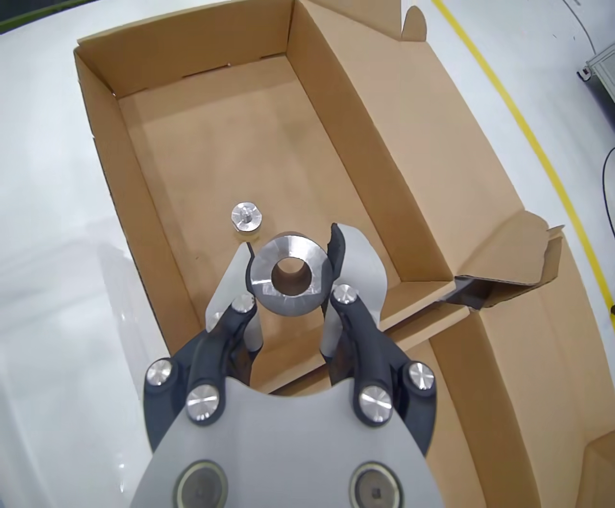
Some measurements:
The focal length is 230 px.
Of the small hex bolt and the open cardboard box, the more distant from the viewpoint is the open cardboard box.
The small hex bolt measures 2.4 cm across.
